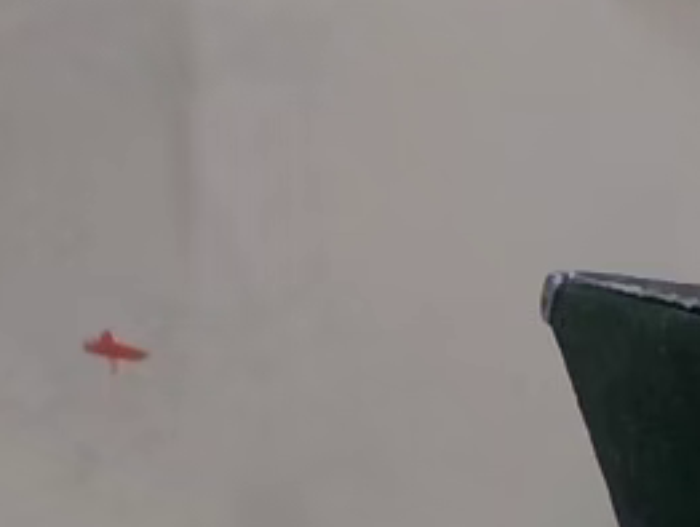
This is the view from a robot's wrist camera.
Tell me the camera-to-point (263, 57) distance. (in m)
0.298 metres

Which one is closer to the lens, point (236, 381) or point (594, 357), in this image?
Point (594, 357)

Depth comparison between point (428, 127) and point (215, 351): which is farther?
Point (428, 127)

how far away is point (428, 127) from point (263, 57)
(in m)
0.052 metres

